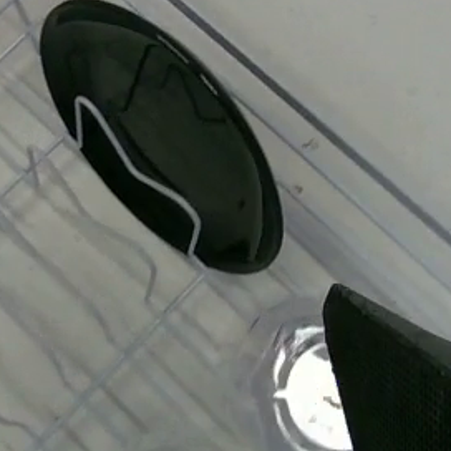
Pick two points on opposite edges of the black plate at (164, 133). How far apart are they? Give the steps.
Real span ≈ 14.2 cm
Edge pixels: (57, 7), (271, 265)
Span in the image = √((271 − 57)² + (265 − 7)²) = 335 px
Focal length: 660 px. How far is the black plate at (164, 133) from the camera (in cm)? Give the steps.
Distance from the camera = focal length × real span ÷ span in the image = 660 × 14.2 ÷ 335 = 28.0 cm
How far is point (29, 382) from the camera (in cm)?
35.5
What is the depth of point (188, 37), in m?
0.392
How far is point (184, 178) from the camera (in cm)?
27.7
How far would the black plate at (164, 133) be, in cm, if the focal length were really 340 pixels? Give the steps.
Distance from the camera = focal length × real span ÷ span in the image = 340 × 14.2 ÷ 335 = 14.4 cm
